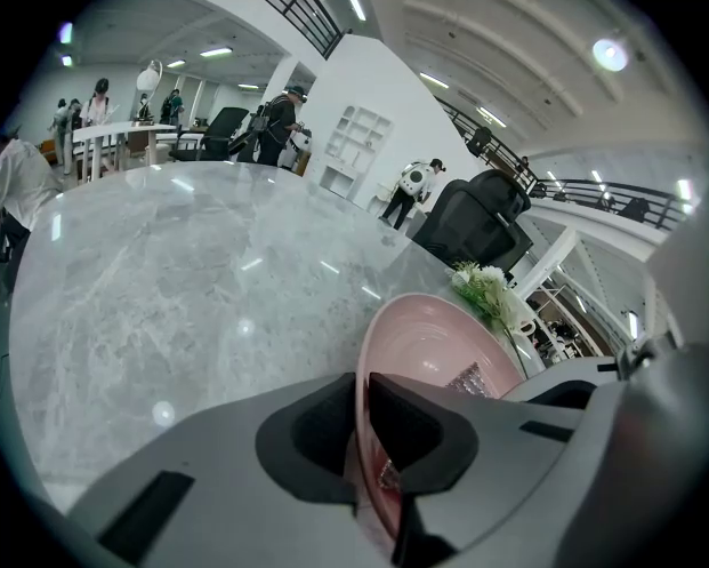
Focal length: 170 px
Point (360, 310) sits 17.3 cm from the camera.
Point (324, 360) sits 11.6 cm from the camera.
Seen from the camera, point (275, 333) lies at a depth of 11.4 cm.
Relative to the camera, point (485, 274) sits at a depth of 35.9 cm.
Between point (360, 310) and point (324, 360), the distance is 6.9 cm.
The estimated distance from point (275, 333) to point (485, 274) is 45.4 cm.
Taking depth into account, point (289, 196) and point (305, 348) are 33.0 cm apart.
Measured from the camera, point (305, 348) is 11.6 cm away.
